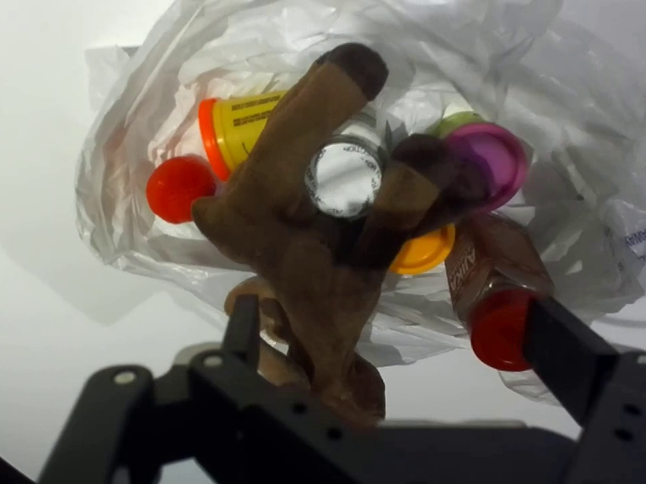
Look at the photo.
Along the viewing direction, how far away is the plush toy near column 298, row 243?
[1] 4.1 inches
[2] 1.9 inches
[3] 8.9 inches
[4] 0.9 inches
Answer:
[3]
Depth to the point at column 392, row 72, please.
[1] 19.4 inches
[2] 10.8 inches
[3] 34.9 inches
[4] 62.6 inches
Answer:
[2]
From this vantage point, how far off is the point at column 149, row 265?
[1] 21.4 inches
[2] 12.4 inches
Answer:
[2]
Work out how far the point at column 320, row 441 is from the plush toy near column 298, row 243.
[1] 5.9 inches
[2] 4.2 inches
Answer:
[1]
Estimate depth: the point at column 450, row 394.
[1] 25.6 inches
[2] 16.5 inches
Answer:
[2]
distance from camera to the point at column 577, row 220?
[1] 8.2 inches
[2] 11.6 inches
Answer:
[2]
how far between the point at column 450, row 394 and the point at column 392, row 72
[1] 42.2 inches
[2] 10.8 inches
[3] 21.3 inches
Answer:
[2]
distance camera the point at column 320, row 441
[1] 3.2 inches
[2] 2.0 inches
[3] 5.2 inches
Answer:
[1]
